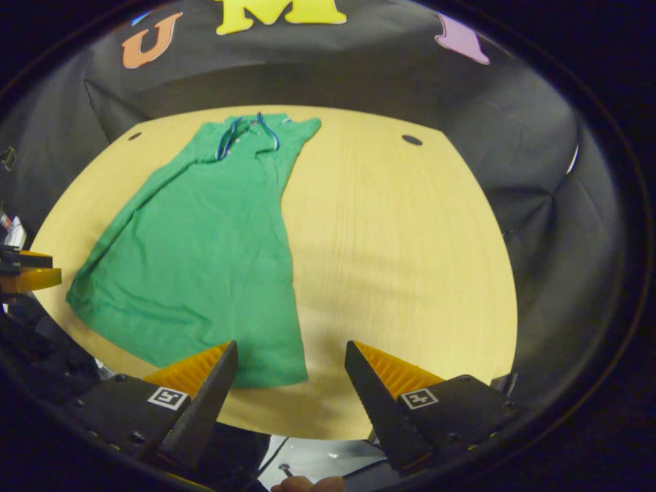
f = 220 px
> Report the point-to-point distance between the green polo shirt at 201,246 and the wooden table at 400,246. Use mm. Reply in plain English.
A string stretched from the green polo shirt at 201,246 to the wooden table at 400,246 would measure 240 millimeters.
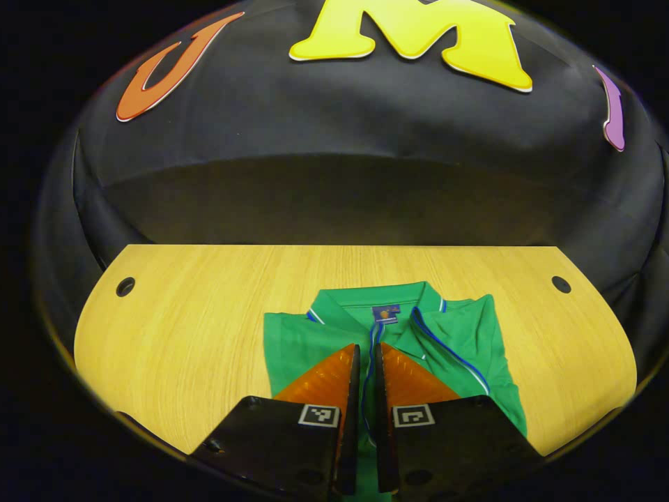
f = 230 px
> Report the point-to-point distance between the green polo shirt at 480,341 and the spot at 322,234. Use mm. Reply in plain English.
A string stretched from the green polo shirt at 480,341 to the spot at 322,234 would measure 291 millimeters.
